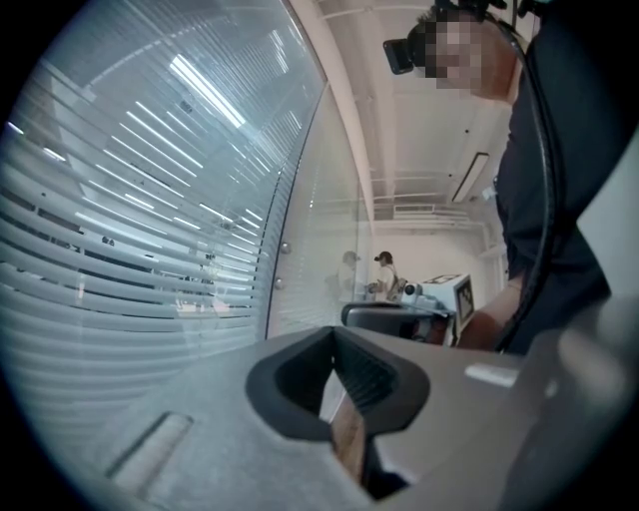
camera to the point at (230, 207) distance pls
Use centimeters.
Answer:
Somewhere near 27.0 centimeters.
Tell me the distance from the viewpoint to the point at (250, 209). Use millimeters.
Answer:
Roughly 308 millimeters from the viewpoint.
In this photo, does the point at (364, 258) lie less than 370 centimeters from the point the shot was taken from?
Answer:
Yes.
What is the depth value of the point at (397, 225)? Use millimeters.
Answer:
Maybe 3110 millimeters.
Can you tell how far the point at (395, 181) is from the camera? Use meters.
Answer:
I'd say 2.700 meters.
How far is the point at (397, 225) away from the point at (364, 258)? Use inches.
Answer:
That's roughly 69.8 inches.
